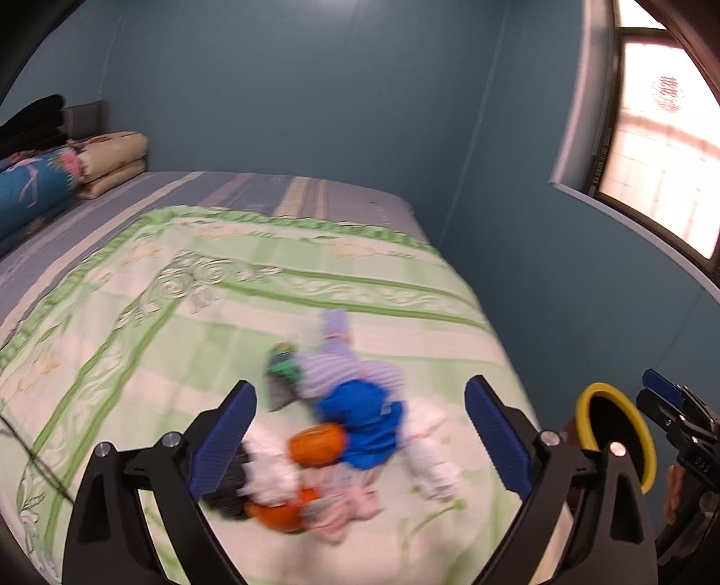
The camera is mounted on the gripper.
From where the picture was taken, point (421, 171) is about 57.9 in away.
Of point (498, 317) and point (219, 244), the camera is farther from point (498, 317).
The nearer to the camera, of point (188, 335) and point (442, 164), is point (188, 335).
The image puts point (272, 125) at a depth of 50.4 in.
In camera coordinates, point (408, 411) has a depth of 11.7 in.
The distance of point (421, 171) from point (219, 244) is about 51.4 in.
